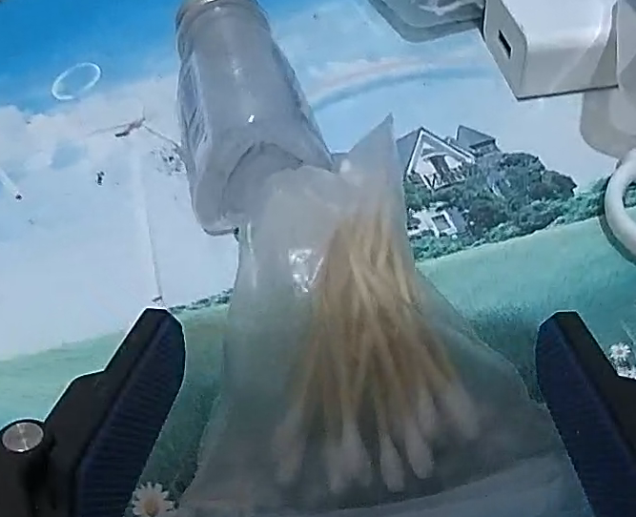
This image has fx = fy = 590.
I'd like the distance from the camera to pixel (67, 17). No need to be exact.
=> approximately 24cm
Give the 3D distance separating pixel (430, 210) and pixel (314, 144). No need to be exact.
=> approximately 4cm
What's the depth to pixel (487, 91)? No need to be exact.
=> approximately 18cm
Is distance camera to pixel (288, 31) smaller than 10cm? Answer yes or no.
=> no
